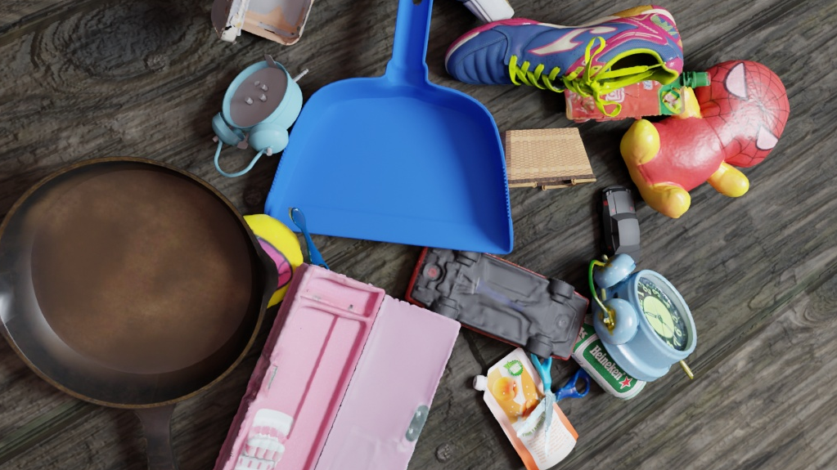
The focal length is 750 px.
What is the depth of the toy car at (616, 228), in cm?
85.5
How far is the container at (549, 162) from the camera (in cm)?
80.6
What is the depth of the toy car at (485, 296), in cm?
78.9
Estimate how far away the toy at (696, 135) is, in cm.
86.1
